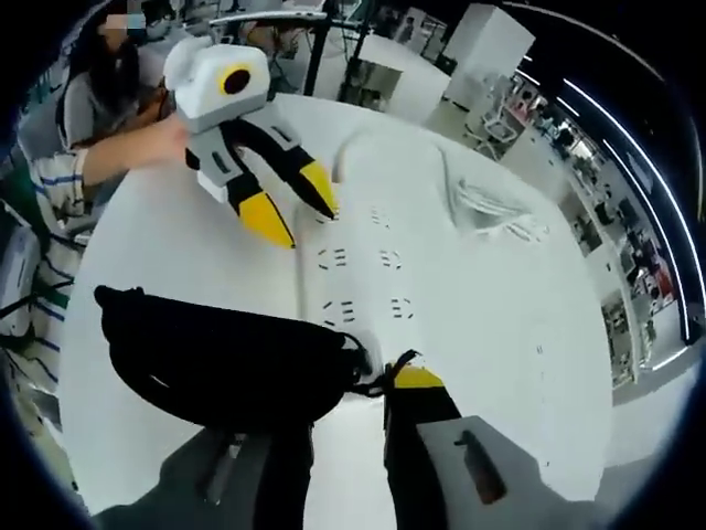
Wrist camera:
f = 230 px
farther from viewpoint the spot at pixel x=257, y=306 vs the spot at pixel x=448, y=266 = spot at pixel x=448, y=266
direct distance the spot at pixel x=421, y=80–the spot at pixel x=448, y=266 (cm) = 174.5
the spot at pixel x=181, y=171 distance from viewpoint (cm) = 21.7
